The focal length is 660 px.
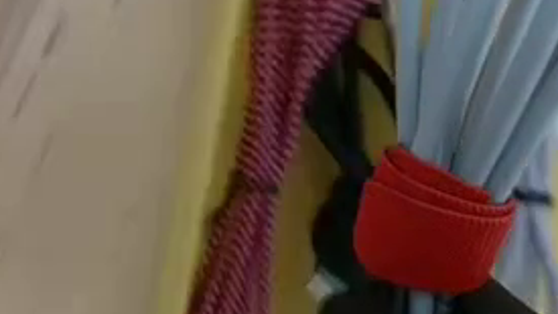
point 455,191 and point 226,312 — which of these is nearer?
point 455,191

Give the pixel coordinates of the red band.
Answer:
(427, 244)

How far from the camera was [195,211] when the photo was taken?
17.7 centimetres

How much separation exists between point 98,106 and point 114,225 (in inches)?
1.21

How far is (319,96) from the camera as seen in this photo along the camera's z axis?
169mm

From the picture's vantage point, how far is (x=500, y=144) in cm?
8.9

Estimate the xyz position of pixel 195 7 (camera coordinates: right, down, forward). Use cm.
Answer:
(-2.1, -3.9, 17.7)

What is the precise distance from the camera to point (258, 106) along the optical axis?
0.520 feet

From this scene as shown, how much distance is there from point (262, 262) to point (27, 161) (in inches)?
2.45

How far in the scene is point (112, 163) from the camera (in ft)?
0.567

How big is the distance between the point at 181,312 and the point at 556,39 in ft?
0.414

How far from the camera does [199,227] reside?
6.79 inches

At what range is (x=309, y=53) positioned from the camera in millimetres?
159

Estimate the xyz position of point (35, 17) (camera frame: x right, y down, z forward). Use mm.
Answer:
(-58, -34, 166)

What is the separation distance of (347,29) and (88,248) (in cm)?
8.6

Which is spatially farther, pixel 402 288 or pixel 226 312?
pixel 226 312

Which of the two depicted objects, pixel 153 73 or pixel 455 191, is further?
pixel 153 73

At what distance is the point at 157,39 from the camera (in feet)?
0.573
